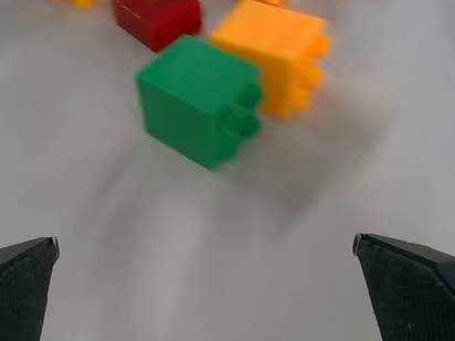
Prompt: Suppose someone rolled the green block at (200, 92) directly at the stray yellow-orange brick at (281, 40). Would it head toward the left or right of the photo?
A: right
B: left
Response: A

Prompt: Suppose this picture is shown in a mirrored, selfie-style preview. Does the stray yellow-orange brick at (281, 40) appear on the left or right side of the green block at (200, 92)?
A: right
B: left
Response: B

